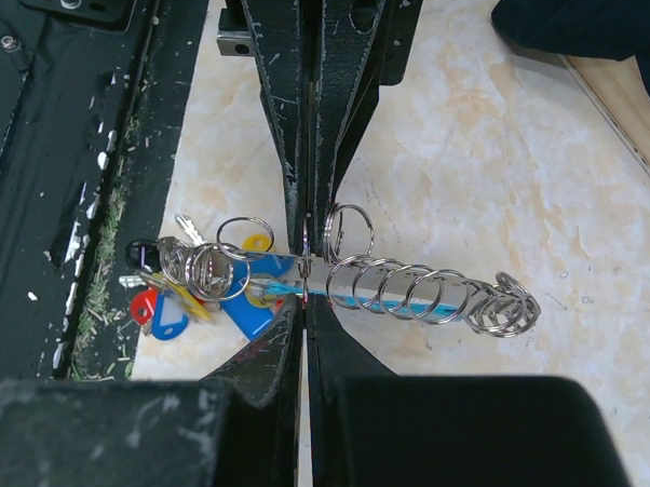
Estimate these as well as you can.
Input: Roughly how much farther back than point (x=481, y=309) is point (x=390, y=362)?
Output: 12.1 centimetres
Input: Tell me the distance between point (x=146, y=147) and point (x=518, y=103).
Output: 29.2 centimetres
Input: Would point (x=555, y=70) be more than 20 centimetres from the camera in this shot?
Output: Yes
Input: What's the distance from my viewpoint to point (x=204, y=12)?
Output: 33.0 centimetres
